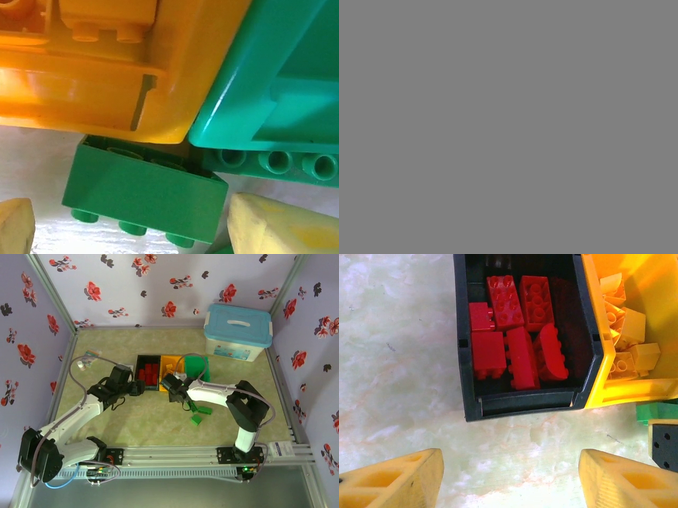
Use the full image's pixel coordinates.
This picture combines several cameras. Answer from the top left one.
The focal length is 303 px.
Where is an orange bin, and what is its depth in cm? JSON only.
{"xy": [31, 91], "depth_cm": 7.9}
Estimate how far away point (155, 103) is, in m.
0.076
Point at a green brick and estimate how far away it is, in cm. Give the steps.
Location: (143, 189)
Endpoints: (70, 172), (221, 212)
Size in pixels = sqrt((221 - 70)^2 + (212 - 172)^2) = 156 px
True size: about 4.7 cm
Distance = focal length * true size / size in pixels = 303 * 4.7 / 156 = 9.1 cm
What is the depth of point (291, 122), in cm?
8.1
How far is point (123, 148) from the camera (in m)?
0.099
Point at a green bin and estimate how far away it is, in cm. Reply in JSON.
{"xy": [263, 60], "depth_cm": 6.2}
